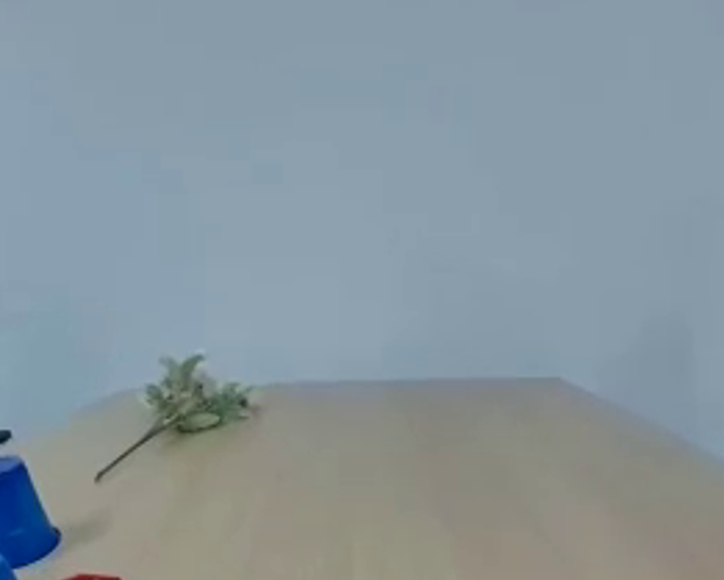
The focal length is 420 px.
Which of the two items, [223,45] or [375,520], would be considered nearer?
[375,520]

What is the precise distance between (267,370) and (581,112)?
999 mm

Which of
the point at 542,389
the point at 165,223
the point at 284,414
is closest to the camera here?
the point at 284,414

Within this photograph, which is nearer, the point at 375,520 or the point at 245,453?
the point at 375,520

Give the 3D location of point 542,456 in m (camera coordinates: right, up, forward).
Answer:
(0.220, -0.180, 0.468)

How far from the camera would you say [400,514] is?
326mm

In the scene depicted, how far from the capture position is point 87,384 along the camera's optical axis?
0.970 metres

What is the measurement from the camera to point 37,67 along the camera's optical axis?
982 millimetres

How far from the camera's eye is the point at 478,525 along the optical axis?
311 mm

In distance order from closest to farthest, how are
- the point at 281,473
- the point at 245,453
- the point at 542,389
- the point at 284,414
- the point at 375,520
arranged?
the point at 375,520 → the point at 281,473 → the point at 245,453 → the point at 284,414 → the point at 542,389

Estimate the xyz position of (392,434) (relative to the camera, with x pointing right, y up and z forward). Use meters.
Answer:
(0.046, -0.187, 0.542)

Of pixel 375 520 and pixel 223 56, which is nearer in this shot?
pixel 375 520

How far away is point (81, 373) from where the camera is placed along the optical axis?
96.9cm

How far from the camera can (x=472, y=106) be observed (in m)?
1.041

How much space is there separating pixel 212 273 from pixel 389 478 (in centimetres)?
75.2

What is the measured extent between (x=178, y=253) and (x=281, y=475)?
753 mm

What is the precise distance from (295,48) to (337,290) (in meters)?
0.594

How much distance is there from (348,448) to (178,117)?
3.006 feet

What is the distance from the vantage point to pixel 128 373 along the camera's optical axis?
0.978 meters

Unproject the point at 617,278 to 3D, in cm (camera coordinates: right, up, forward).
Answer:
(63.4, 5.7, 105.5)

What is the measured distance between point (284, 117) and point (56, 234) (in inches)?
26.07

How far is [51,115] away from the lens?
0.982m

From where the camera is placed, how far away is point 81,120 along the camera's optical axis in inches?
38.86
